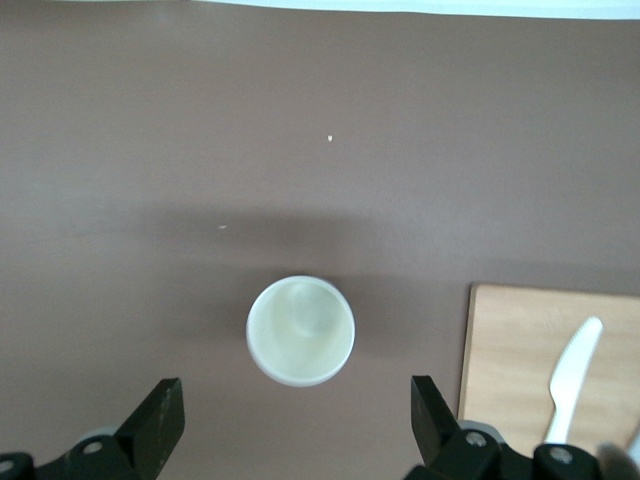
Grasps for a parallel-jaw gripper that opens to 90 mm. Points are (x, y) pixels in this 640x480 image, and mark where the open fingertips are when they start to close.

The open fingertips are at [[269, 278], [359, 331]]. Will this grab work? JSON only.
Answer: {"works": true}

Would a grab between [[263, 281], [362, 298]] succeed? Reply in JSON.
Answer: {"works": true}

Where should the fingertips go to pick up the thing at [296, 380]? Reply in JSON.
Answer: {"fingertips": [[245, 327], [356, 357]]}

